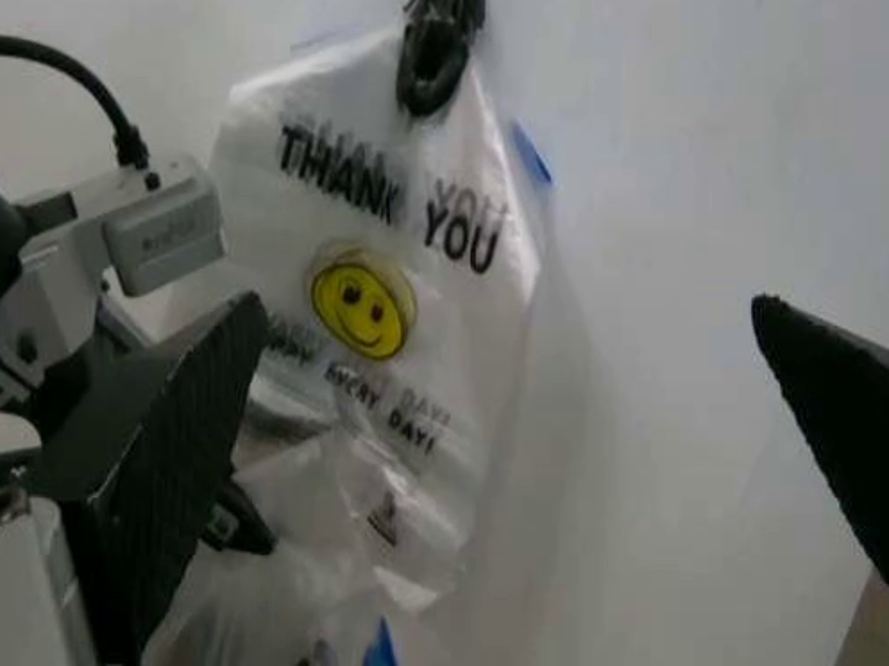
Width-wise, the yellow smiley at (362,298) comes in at 95 mm.
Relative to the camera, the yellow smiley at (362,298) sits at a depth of 568 mm.
